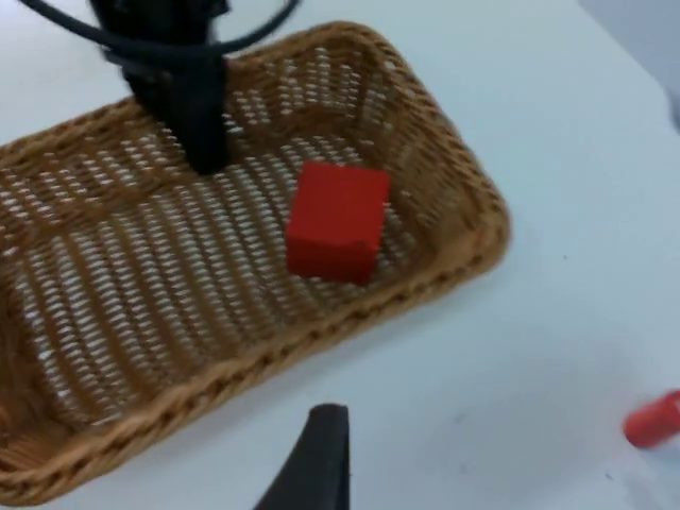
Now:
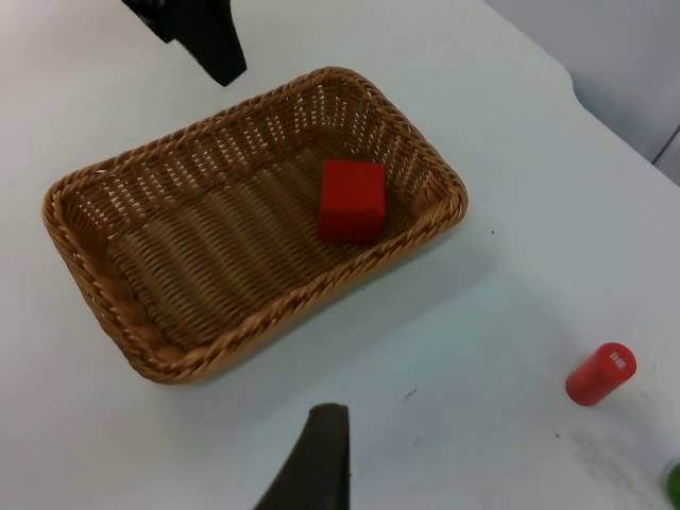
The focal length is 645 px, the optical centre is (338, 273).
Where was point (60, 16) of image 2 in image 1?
out of view
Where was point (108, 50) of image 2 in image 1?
hidden
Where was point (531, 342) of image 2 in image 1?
[592, 375]
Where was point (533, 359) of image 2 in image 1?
[592, 393]
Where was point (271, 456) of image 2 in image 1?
hidden
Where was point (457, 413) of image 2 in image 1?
[505, 440]
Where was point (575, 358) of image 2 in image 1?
[636, 397]
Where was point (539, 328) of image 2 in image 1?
[601, 361]
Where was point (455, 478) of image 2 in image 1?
[496, 506]
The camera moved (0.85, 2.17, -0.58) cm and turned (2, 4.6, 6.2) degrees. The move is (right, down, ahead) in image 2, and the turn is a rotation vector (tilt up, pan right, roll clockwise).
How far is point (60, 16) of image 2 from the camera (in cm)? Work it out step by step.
In image 1: out of view, so can't triangulate
Estimated depth ~ 67.3 cm
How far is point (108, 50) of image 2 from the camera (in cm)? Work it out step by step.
In image 1: hidden, so can't triangulate
Estimated depth ~ 65.4 cm
